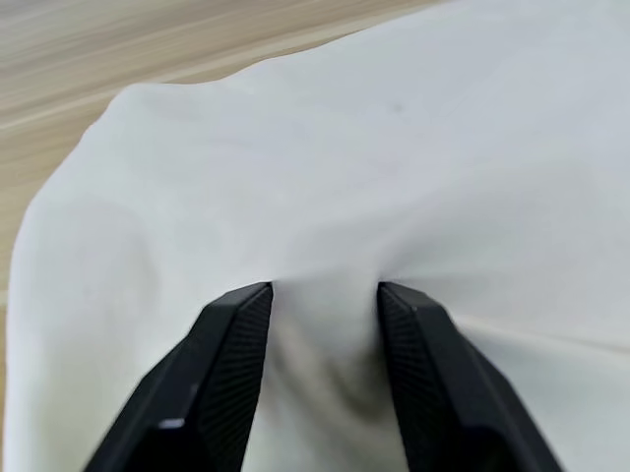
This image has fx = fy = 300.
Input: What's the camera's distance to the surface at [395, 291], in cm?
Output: Its depth is about 8.2 cm.
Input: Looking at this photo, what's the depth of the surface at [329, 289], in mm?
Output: It's roughly 93 mm from the lens.
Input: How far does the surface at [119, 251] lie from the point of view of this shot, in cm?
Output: Approximately 10.9 cm.
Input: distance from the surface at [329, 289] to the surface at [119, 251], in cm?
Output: That's roughly 7.9 cm.
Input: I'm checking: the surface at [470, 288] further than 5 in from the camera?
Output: No
